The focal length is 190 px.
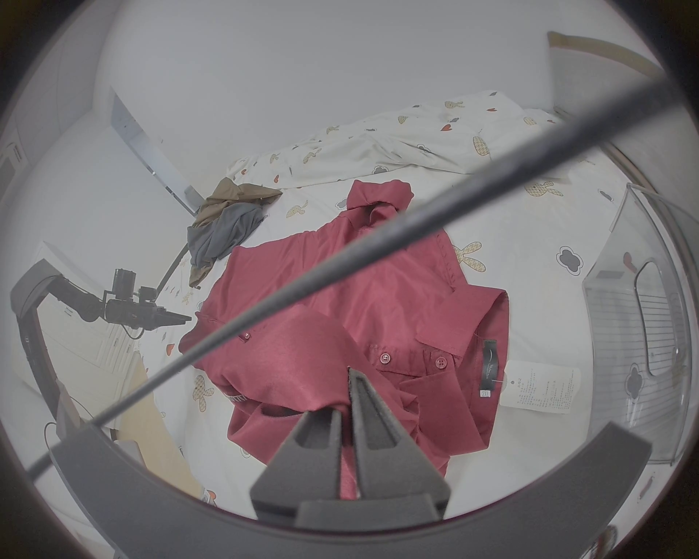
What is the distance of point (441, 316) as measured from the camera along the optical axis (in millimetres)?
185

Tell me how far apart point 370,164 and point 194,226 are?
0.641 metres

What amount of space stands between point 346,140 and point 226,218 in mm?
460

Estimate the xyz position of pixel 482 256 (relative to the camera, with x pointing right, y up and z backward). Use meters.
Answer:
(0.188, 0.035, -0.232)

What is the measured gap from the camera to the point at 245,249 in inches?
20.73

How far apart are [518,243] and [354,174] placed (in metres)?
0.461

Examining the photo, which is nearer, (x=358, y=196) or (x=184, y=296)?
(x=358, y=196)

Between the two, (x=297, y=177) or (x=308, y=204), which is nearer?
(x=308, y=204)

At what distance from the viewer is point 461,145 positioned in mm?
314

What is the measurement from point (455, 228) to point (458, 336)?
7.57 inches

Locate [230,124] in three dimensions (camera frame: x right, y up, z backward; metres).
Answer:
(-0.829, 1.090, -0.942)

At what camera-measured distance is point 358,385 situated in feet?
0.249

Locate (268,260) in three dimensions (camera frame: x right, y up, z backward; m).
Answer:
(-0.192, 0.047, -0.428)

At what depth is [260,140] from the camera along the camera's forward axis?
3.337 feet

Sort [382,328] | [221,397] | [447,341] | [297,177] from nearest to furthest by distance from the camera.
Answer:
[447,341], [382,328], [221,397], [297,177]

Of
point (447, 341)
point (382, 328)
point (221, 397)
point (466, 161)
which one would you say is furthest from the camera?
point (466, 161)

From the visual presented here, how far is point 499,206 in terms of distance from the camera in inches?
10.35

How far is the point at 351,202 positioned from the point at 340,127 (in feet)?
2.538

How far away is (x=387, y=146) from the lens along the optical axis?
42.7 centimetres

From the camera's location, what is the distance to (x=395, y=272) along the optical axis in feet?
0.822

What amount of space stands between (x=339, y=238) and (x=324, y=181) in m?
0.378

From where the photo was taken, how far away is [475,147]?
0.295 metres

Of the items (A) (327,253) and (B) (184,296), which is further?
(B) (184,296)
